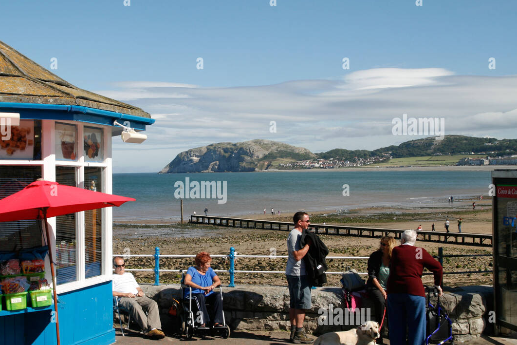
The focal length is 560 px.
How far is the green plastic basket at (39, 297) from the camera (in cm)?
648.8
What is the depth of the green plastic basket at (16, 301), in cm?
636.3
